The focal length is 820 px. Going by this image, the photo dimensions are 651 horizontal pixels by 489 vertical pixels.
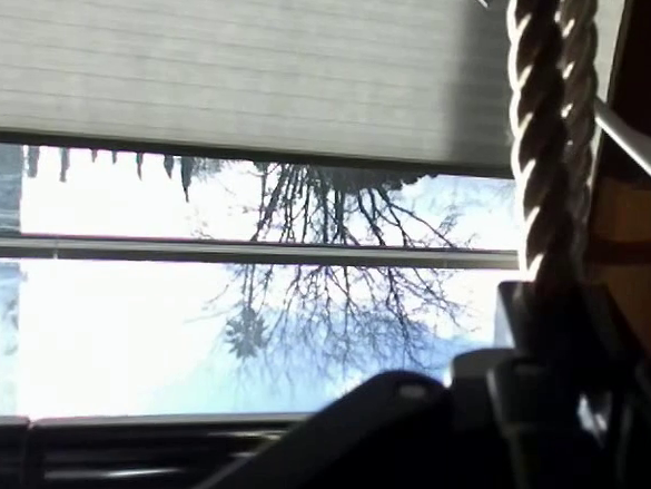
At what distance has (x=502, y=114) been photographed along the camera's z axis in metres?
0.98

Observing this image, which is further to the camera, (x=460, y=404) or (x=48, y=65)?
(x=48, y=65)

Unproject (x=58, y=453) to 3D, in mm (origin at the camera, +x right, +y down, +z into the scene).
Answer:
(-72, 57, 230)

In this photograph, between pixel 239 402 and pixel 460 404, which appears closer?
pixel 460 404

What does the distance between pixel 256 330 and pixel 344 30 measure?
417 mm

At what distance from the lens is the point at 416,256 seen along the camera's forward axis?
108.0 cm

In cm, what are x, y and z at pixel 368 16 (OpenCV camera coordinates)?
(5.0, -25.6, 91.0)

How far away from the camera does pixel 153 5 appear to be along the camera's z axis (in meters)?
0.86

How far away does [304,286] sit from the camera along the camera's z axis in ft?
3.59

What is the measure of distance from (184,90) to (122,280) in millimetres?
273

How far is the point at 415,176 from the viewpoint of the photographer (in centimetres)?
104.6

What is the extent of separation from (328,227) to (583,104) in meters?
0.91

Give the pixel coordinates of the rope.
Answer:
(539, 46)

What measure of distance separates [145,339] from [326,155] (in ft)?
1.13

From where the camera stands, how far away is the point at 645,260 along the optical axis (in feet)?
3.02

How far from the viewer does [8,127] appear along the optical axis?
871mm

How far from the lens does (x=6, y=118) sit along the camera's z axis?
2.846 feet
